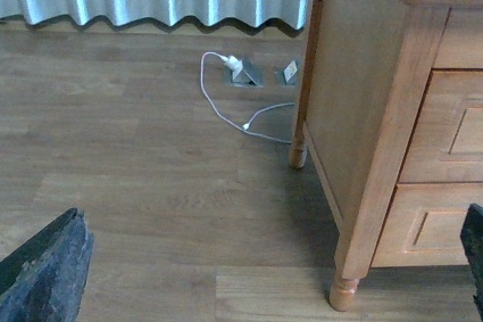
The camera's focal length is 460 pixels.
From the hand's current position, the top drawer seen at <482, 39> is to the right.
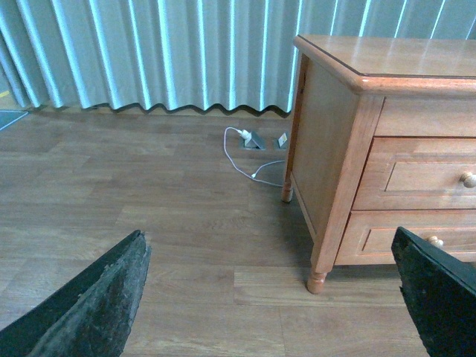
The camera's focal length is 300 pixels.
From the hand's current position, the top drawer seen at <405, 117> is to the right.
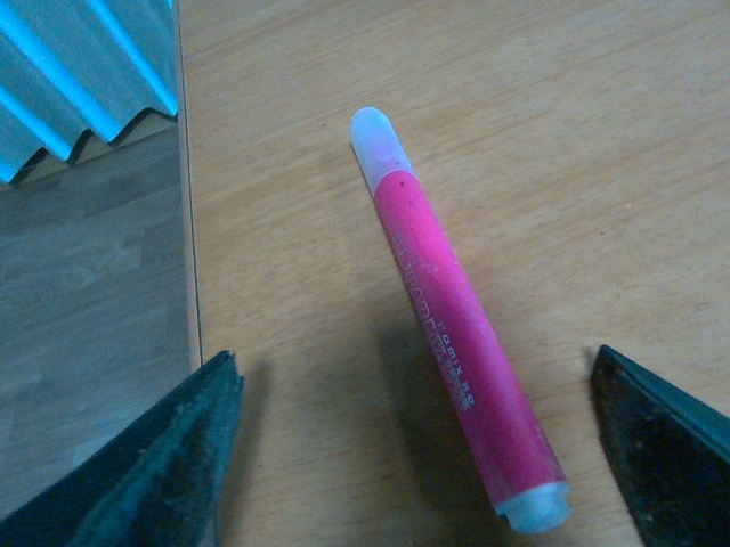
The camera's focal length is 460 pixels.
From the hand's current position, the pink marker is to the right.
